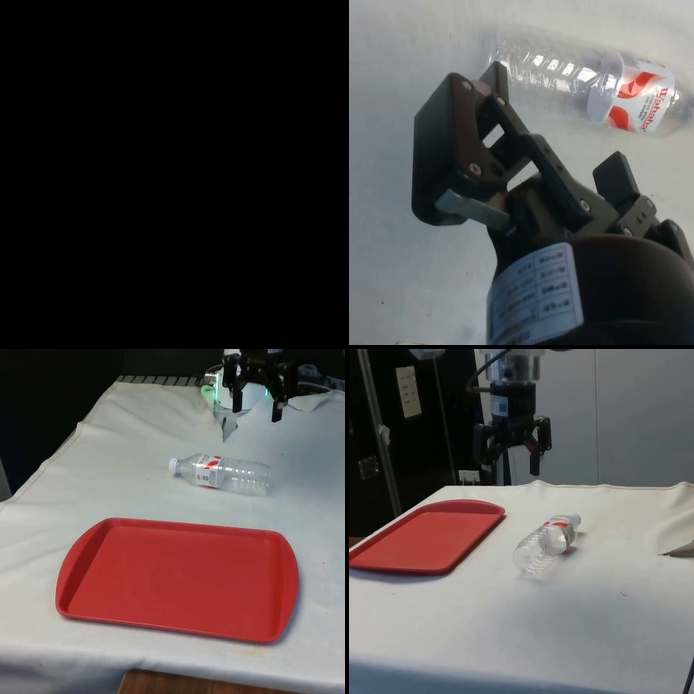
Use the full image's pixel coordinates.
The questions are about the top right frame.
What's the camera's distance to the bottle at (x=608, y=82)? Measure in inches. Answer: 14.7
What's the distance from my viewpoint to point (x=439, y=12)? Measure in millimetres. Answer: 387
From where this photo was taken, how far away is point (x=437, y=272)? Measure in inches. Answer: 22.5
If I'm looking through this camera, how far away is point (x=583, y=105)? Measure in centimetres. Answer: 43.4
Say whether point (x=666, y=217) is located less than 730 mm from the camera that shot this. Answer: yep
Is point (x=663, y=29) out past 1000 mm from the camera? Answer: nope
